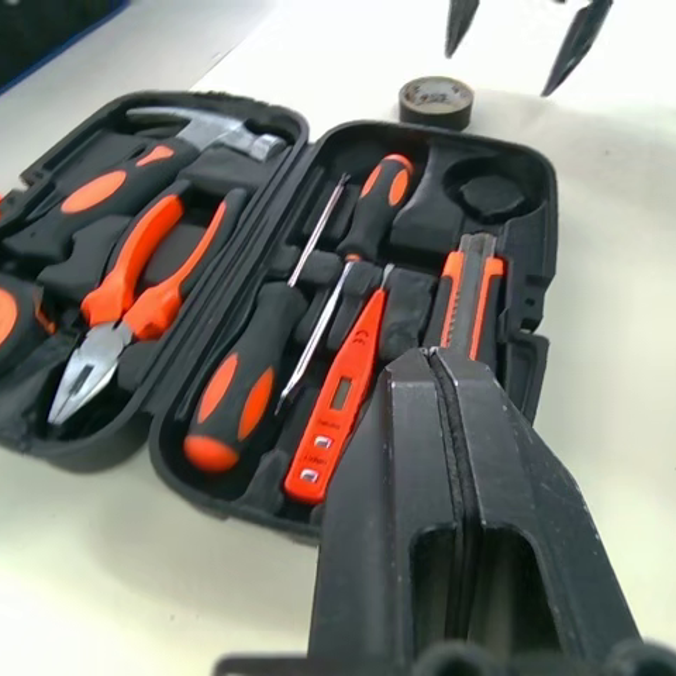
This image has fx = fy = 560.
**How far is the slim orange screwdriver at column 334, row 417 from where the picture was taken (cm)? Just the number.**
23.1

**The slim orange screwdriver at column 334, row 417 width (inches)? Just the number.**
0.7

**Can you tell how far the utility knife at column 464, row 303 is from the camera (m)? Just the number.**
0.266

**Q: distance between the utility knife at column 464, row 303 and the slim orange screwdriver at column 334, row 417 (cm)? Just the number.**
8.4

